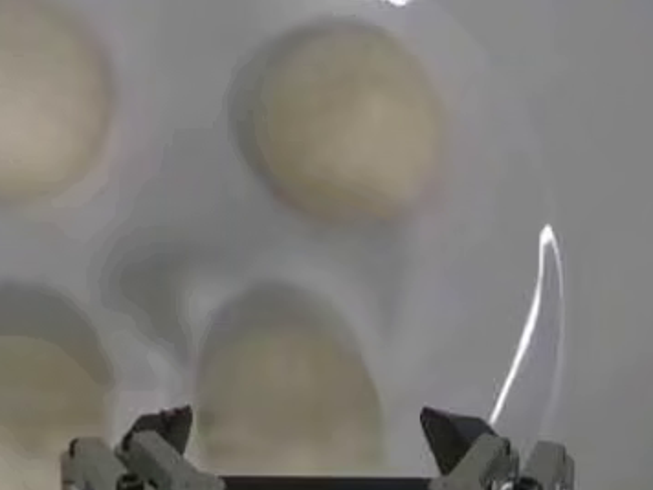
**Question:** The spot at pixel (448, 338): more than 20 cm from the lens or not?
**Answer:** yep

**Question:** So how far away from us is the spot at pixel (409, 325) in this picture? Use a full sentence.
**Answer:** The distance between the lens and the spot at pixel (409, 325) is 28.0 cm.

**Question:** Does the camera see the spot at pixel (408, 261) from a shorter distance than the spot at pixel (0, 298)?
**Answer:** nope

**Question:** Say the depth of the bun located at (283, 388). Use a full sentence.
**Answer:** The camera sees the bun located at (283, 388) at a depth of 26.0 cm.

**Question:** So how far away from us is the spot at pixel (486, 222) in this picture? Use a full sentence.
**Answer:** The camera depth at the spot at pixel (486, 222) is 29.8 cm.

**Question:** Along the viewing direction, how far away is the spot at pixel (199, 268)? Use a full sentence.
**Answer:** Measured from the camera, the spot at pixel (199, 268) is 26.2 cm away.

